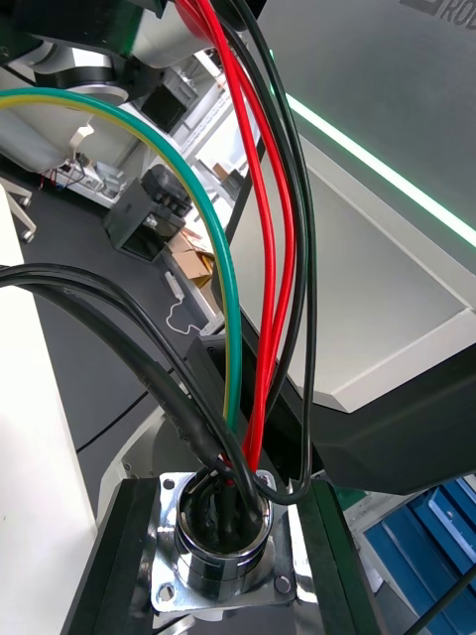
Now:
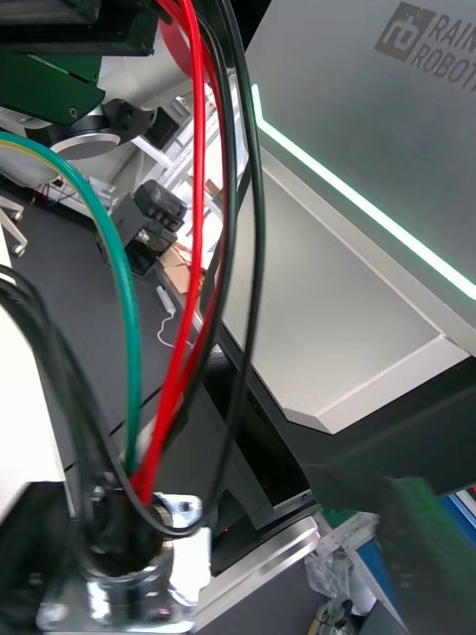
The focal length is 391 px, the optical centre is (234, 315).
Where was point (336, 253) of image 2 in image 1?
[355, 225]
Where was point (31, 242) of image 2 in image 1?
[39, 228]
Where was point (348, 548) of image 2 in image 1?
[355, 530]
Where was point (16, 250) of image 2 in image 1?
[25, 236]
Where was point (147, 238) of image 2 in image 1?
[155, 223]
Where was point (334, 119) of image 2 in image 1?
[355, 83]
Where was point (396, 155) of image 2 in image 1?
[421, 118]
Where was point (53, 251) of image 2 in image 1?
[61, 237]
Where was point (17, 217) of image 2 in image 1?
[25, 203]
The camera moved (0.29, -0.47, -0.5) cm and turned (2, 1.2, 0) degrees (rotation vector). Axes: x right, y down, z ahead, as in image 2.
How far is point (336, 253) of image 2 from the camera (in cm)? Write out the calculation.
In image 1: (355, 225)
Lens distortion: small
Without the rotation = (355, 225) rotated by (-2, -1.2, 0) degrees = (345, 240)
Shift in y = 240 - 253 = -13 px
Pixels from centre = 240 - 315 = -75 px
Depth = (focal length * move down - pixels from centre * move ahead) / shift = (391 * (-0.47) - (-75) * (-0.5)) / (-13) = (-183.77 - 37.5) / (-13) = -221.27 / (-13) = 17.0 cm
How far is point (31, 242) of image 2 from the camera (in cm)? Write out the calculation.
In image 1: (39, 228)
Lens distortion: small
Without the rotation = (39, 228) rotated by (-2, -1.2, 0) degrees = (30, 241)
Shift in x = 30 - 31 = -1 px, too small to triangulate
Depth ~ 228.3 cm
